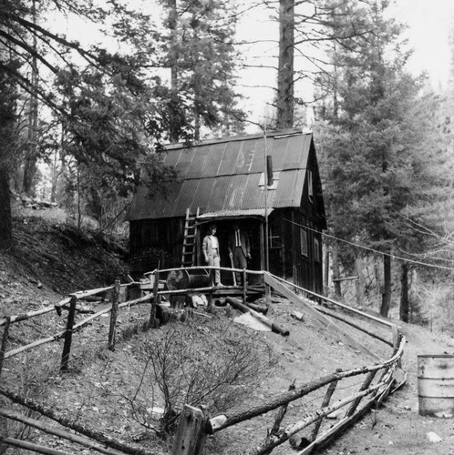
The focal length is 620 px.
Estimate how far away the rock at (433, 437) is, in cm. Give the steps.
Edge pixels: (426, 438), (441, 438)
True size ≈ 19.3 cm
Apparent size = 441 − 426 = 15 px
Distance = focal length × true size / apparent size = 620 × 19.3 / 15 = 797.7 cm
